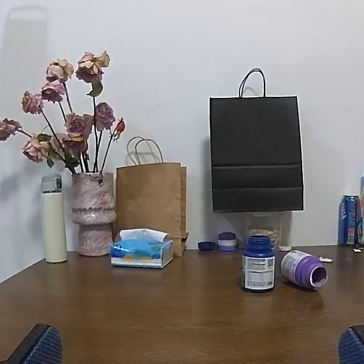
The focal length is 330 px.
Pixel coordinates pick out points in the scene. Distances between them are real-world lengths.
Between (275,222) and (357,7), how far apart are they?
900 mm

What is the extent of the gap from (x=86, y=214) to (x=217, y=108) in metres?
0.465

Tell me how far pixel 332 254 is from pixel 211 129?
49.0 centimetres

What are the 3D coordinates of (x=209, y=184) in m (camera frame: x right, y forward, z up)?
(0.082, 1.001, -0.007)

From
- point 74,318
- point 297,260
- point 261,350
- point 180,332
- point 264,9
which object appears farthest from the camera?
point 264,9

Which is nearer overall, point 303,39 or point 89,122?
point 89,122

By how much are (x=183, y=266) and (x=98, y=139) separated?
40.5 cm

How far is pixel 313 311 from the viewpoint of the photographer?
1.463ft

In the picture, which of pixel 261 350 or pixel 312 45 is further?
pixel 312 45

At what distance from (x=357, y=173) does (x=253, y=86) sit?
451mm

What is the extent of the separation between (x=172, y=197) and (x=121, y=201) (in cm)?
16.0

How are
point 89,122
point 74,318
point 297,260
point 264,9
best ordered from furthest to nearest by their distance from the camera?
1. point 264,9
2. point 89,122
3. point 297,260
4. point 74,318

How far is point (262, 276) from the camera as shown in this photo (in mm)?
556

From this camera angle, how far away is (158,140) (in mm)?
1004

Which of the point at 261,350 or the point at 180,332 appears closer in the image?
the point at 261,350

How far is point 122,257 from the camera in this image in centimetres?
76.3

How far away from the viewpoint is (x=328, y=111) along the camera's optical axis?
999mm

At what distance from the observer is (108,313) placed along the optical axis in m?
0.472

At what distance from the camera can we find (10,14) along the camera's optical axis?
3.346ft

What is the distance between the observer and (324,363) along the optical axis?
29.3 cm

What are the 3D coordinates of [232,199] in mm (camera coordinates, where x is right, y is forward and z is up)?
(137, 878, -45)

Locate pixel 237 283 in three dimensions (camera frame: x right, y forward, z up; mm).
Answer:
(110, 618, -199)

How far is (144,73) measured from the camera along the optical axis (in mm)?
1008
